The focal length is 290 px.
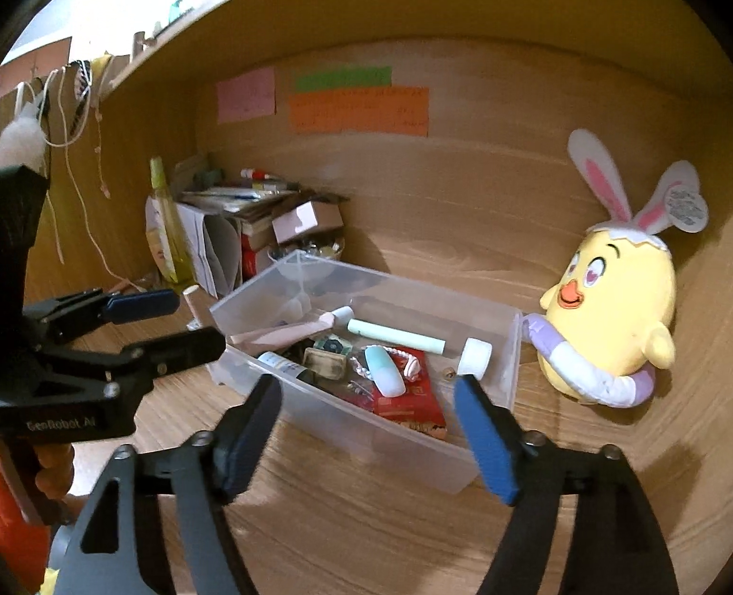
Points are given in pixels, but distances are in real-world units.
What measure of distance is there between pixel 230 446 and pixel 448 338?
261 millimetres

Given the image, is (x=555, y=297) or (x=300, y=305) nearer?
(x=555, y=297)

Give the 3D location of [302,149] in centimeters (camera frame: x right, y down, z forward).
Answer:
(-9.6, -22.3, 39.5)

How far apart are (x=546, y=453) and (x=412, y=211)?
1.148 ft

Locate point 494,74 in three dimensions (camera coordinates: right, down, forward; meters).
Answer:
(0.142, -0.250, 0.234)

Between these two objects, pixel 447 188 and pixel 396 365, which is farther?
pixel 447 188

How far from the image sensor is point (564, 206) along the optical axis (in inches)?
10.79

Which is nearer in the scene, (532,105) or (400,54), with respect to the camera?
(532,105)

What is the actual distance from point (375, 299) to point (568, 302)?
0.198 meters

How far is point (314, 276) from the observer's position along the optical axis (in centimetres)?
34.0

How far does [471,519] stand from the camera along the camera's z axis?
159 mm

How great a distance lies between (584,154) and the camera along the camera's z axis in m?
0.218

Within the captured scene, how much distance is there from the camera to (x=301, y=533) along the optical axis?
0.153 m

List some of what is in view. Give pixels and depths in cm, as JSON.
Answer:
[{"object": "red packet", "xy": [409, 404], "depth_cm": 22.4}]

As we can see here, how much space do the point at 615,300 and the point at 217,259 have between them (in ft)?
1.481

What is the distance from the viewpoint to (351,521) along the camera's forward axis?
16.3 cm

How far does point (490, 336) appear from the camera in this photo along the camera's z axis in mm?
270

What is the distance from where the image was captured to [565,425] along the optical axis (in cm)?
21.8
